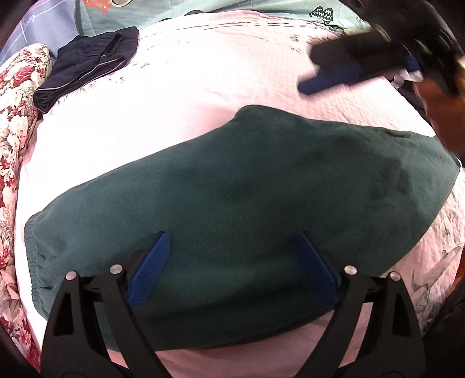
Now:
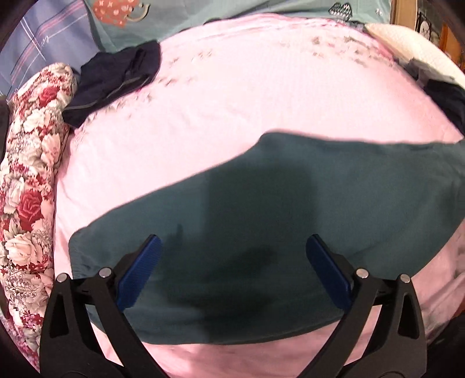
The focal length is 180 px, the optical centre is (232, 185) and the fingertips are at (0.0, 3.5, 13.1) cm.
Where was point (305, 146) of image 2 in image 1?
[284, 121]
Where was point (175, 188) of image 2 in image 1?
[145, 161]
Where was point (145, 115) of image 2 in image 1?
[118, 95]
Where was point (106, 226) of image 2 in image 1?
[64, 206]
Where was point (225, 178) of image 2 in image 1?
[202, 153]
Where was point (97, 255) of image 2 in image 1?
[53, 242]
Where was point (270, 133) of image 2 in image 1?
[249, 106]
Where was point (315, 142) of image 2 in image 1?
[294, 119]
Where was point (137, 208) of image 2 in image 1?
[100, 184]
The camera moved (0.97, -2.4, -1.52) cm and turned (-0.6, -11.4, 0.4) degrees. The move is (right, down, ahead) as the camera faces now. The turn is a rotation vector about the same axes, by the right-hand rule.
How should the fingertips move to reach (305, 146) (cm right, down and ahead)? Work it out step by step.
Same point in image 1: (284, 121)
Lens distortion: small
Corrected for the turn = (284, 121) rotated by (0.6, 11.4, -0.4) degrees = (326, 113)
Shift in y = 113 − 146 = -33 px
Pixels from centre = 113 − 185 = -72 px
Depth = (focal length × move down − pixels from centre × move ahead) ÷ shift = (180 × (-2.4) − (-72) × (-1.52)) ÷ (-33) = (-432 − 109.44) ÷ (-33) = -541.44 ÷ (-33) = 16.4 cm
Right of the camera ≈ 7.2 cm
Down from the camera ≈ -3.8 cm
From the fingertips = (right, down, depth) − fingertips = (7.2, -3.8, 16.4) − (0.0, 3.5, 13.1) = (7.2, -7.3, 3.3) cm
Between the fingers? no
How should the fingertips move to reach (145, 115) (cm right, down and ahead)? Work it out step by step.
Same point in image 1: (118, 95)
Lens distortion: too large to triangulate
Depth ≈ 24.5 cm
Right of the camera ≈ -13.7 cm
Down from the camera ≈ -11.0 cm
From the fingertips = (right, down, depth) − fingertips = (-13.7, -11.0, 24.5) − (0.0, 3.5, 13.1) = (-13.7, -14.5, 11.4) cm
Between the fingers? no
